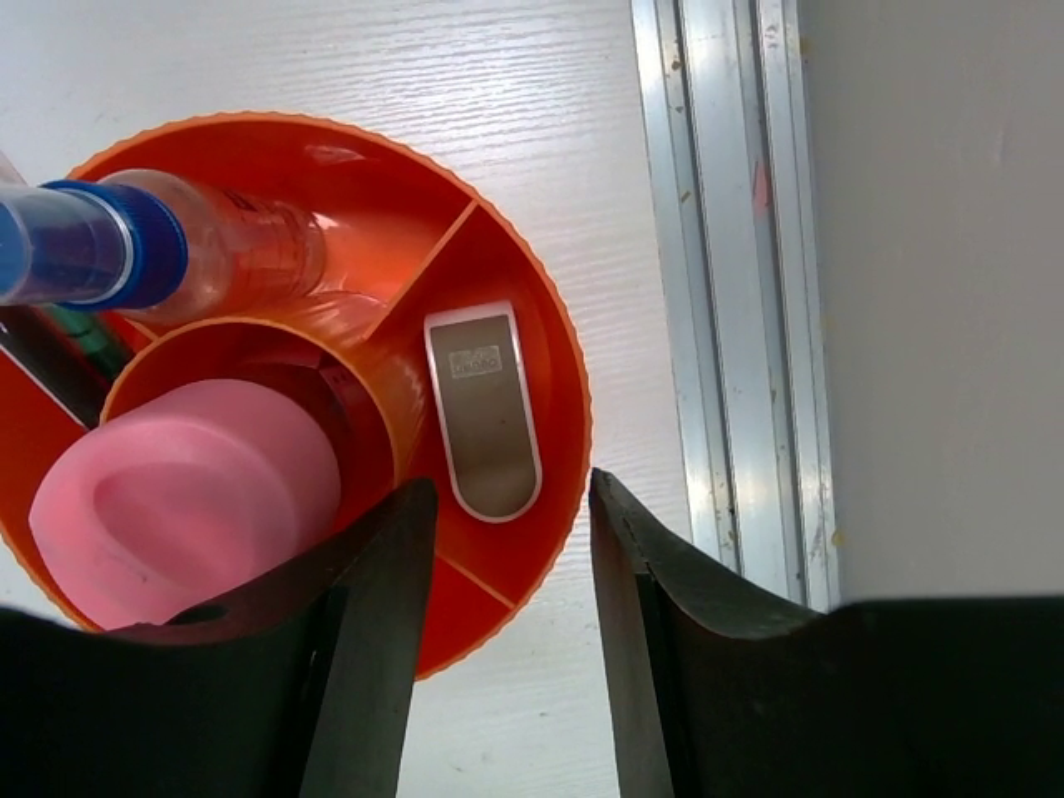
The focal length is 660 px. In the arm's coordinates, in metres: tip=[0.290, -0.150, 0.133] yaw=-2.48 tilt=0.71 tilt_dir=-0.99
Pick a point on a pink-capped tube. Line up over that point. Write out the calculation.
Pink-capped tube: pixel (185, 491)
Where the gripper would land: (504, 406)
Gap right in the picture ≈ -0.050 m
Gap up in the picture ≈ 0.015 m, ignoring height (the point only appears below the landing spot because of the viewpoint)
Picture right, in the arm's axes = (cos(yaw), sin(yaw)) = (cos(-2.48), sin(-2.48)) = (-0.789, -0.614)
Picture up, in the arm's axes = (-sin(yaw), cos(yaw)) = (0.614, -0.789)
Move = gap right · picture right + gap up · picture up = -0.050 · (-0.789, -0.614) + 0.015 · (0.614, -0.789) = (0.049, 0.019) m
Goal = tip + move = (0.290, -0.150) + (0.049, 0.019) = (0.339, -0.131) m
Distance to move = √(0.049² + 0.019²) = 0.053 m
Lined up to begin with (within 0.02 m)? 0.053 ≥ 0.02, so no
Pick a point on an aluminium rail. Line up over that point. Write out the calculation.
Aluminium rail: pixel (732, 251)
Where the gripper would land: (504, 406)
Gap right in the picture ≈ 0.095 m
Gap up in the picture ≈ 0.059 m
Picture right, in the arm's axes = (cos(yaw), sin(yaw)) = (cos(-2.48), sin(-2.48)) = (-0.789, -0.614)
Picture up, in the arm's axes = (-sin(yaw), cos(yaw)) = (0.614, -0.789)
Move = gap right · picture right + gap up · picture up = 0.095 · (-0.789, -0.614) + 0.059 · (0.614, -0.789) = (-0.039, -0.105) m
Goal = tip + move = (0.290, -0.150) + (-0.039, -0.105) = (0.251, -0.255) m
Distance to move = √((-0.039)² + (-0.105)²) = 0.112 m
Lined up to begin with (within 0.02 m)? 0.112 ≥ 0.02, so no
